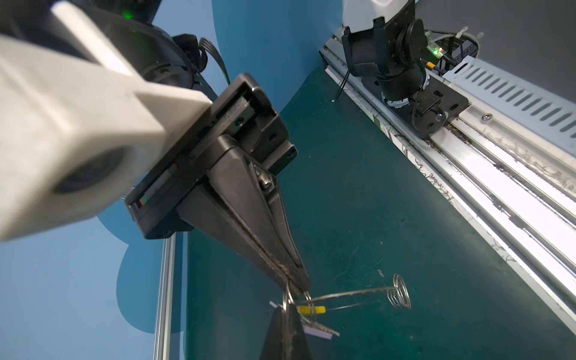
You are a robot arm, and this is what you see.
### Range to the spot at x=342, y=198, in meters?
0.383 m or so.

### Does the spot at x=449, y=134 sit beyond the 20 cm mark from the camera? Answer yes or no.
Yes.

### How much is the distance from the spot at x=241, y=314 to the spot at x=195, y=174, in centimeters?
I'd say 44.3 cm.

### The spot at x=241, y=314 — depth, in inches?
About 18.2 in.

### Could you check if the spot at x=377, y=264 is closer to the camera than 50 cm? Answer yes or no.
Yes.

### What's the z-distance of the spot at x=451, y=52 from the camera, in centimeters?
Looks like 32.4 cm.

